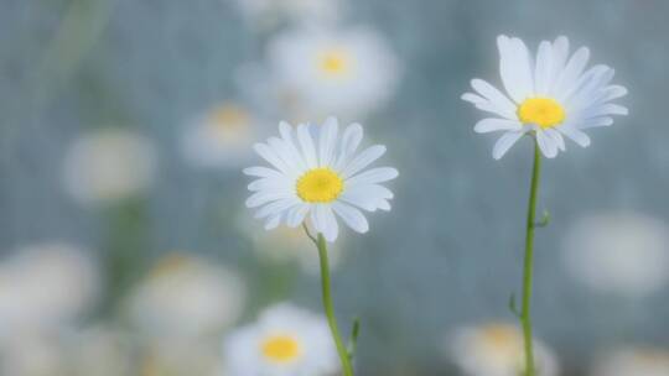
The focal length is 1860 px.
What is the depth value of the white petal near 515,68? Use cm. ~55.1 cm
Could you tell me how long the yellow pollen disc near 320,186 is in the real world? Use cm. ~1.3 cm
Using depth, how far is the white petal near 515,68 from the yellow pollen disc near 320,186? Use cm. ~7.1 cm
